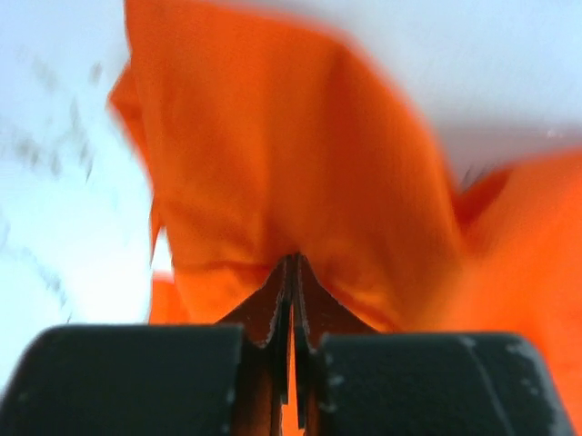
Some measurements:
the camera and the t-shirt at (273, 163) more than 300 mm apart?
No.

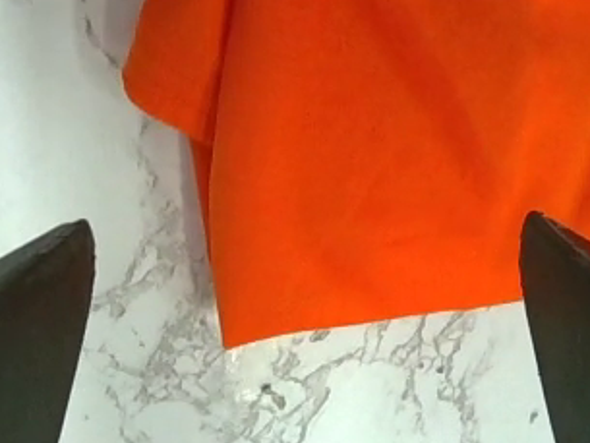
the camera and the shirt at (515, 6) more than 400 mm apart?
No.

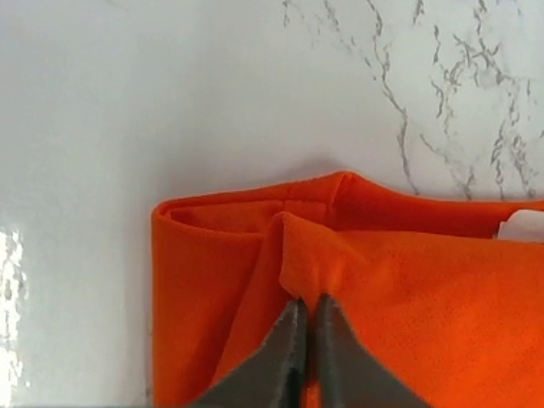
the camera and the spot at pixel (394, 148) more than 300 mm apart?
No.

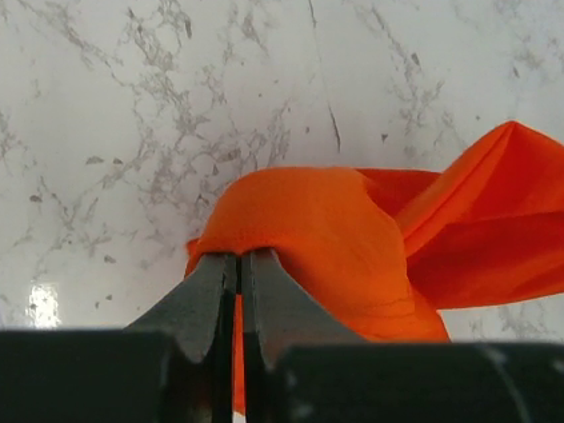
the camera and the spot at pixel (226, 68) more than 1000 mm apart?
No.

